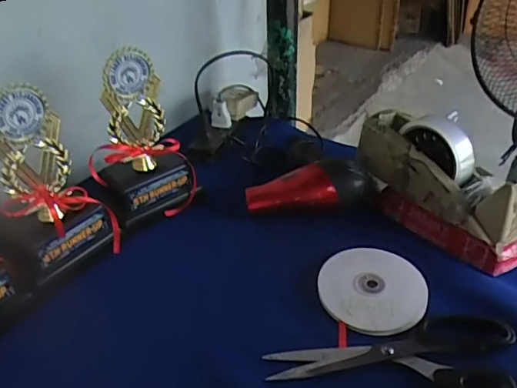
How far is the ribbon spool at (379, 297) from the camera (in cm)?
50.5
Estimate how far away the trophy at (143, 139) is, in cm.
57.2
